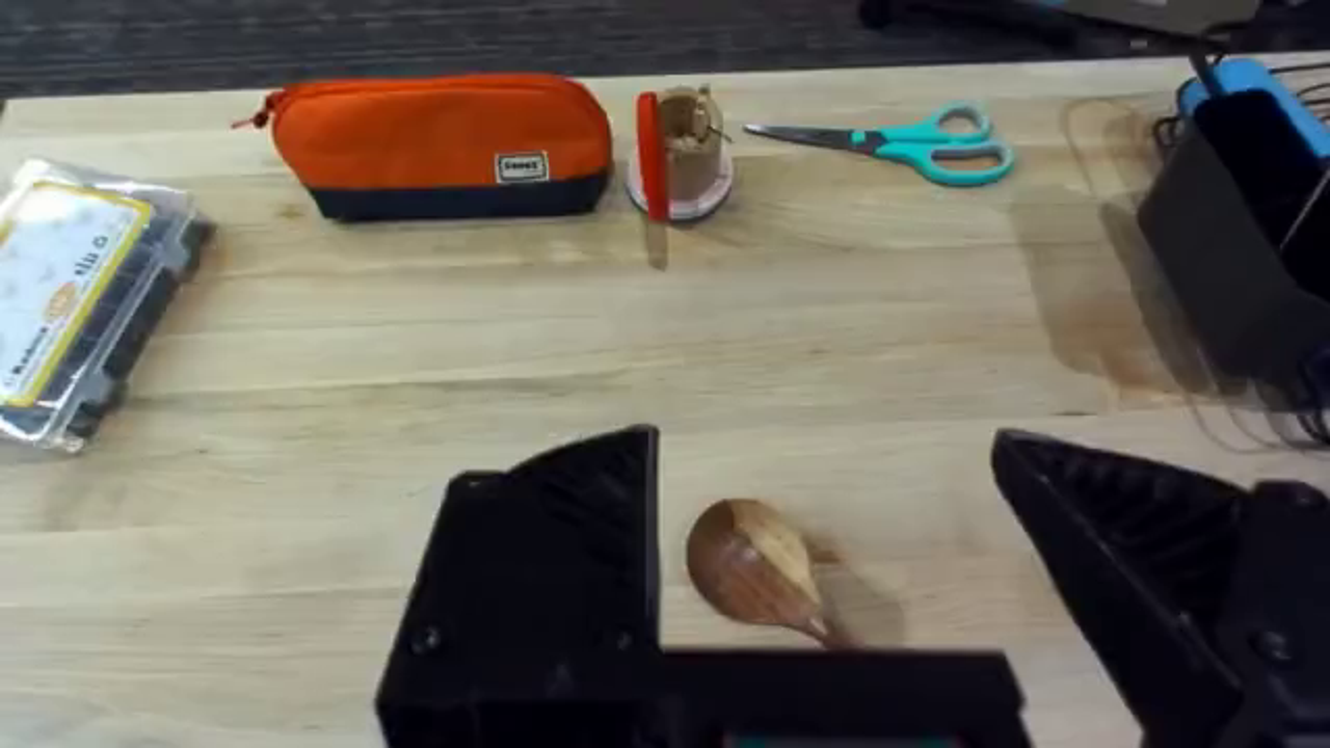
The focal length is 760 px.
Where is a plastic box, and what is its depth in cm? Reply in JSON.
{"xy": [82, 271], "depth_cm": 51.0}
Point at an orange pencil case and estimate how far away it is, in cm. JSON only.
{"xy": [443, 144], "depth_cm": 51.7}
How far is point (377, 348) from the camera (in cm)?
53.1
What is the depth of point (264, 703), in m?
0.44
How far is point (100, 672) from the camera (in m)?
0.45
